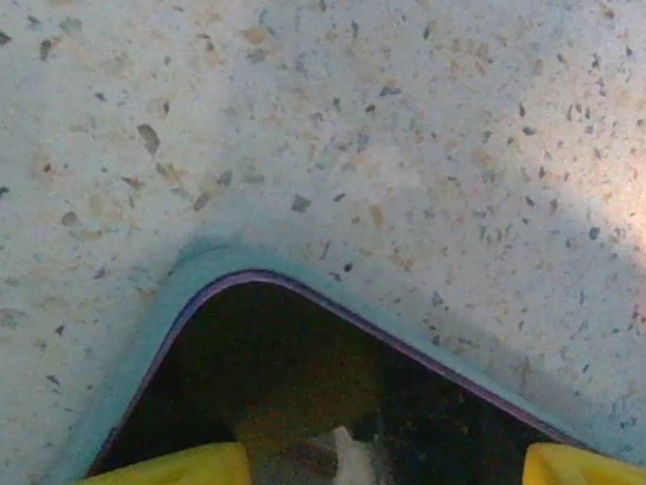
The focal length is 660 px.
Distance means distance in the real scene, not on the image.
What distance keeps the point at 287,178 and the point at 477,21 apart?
1.86 inches

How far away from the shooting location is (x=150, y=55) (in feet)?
0.30

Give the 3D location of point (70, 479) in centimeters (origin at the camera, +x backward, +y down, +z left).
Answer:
(-9.4, 3.3, 3.5)

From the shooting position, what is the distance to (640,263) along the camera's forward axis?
15.3 centimetres

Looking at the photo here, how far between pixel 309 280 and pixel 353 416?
0.075 ft

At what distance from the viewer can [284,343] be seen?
0.321 ft

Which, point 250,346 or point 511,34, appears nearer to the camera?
point 250,346

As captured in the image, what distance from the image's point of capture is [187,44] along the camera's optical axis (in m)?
0.09

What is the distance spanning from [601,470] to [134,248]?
0.222 ft

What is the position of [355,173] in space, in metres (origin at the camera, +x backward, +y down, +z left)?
(-0.110, -0.011, -0.006)

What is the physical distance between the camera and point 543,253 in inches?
5.36

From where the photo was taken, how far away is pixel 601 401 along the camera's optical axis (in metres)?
0.15

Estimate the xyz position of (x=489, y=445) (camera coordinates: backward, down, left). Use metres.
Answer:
(-0.116, 0.036, -0.030)

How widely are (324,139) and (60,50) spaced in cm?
4.0

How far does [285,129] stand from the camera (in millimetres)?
103

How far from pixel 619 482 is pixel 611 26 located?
10.1 cm

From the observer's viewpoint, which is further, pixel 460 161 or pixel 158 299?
pixel 460 161

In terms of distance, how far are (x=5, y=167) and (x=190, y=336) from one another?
3.2cm

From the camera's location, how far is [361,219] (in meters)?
0.11

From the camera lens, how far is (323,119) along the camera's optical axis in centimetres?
10.6

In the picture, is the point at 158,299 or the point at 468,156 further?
the point at 468,156
